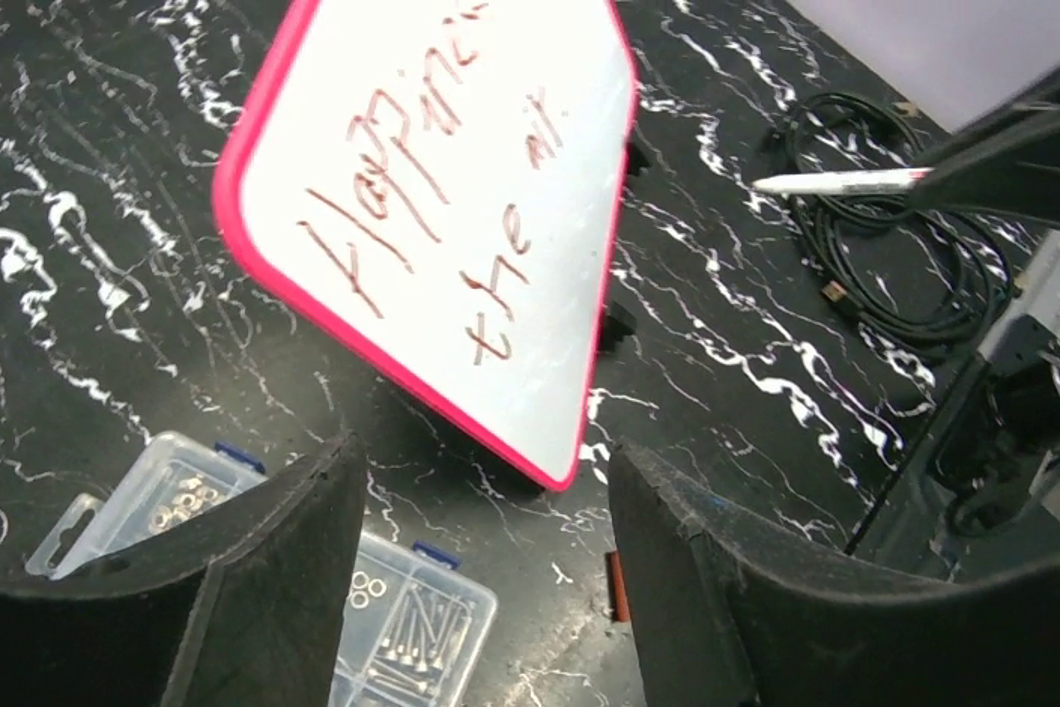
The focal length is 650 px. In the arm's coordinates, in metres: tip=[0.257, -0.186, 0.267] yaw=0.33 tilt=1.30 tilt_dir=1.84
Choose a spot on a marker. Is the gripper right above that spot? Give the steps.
Marker: at (854, 181)
Going straight down, the gripper lands at: (399, 561)
Offset right in the picture ≈ 0.177 m
Offset up in the picture ≈ 0.149 m
Picture right, in the arm's axes = (cos(yaw), sin(yaw)) = (cos(0.33), sin(0.33)) = (0.946, 0.324)
Picture up, in the arm's axes = (-sin(yaw), cos(yaw)) = (-0.324, 0.946)
Move = offset right * picture right + offset up * picture up = 0.177 * (0.946, 0.324) + 0.149 * (-0.324, 0.946) = (0.119, 0.198) m
Target = tip + move = (0.257, -0.186) + (0.119, 0.198) = (0.376, 0.012) m
Distance to move = sqrt(0.119^2 + 0.198^2) = 0.231 m
Lined up (within 0.02 m)? 0.231 >= 0.02, so no
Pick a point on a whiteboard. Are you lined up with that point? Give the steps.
Whiteboard: at (420, 173)
Going straight down, the gripper lands at: (399, 561)
Offset right in the picture ≈ -0.013 m (measured in the arm's xy plane; from this camera angle, the point appears right of the landing spot)
Offset up in the picture ≈ 0.131 m
Picture right, in the arm's axes = (cos(yaw), sin(yaw)) = (cos(0.33), sin(0.33)) = (0.946, 0.324)
Picture up, in the arm's axes = (-sin(yaw), cos(yaw)) = (-0.324, 0.946)
Move = offset right * picture right + offset up * picture up = -0.013 * (0.946, 0.324) + 0.131 * (-0.324, 0.946) = (-0.055, 0.120) m
Target = tip + move = (0.257, -0.186) + (-0.055, 0.120) = (0.202, -0.066) m
Distance to move = sqrt((-0.055)^2 + 0.120^2) = 0.132 m
Lined up (within 0.02 m)? 0.132 >= 0.02, so no
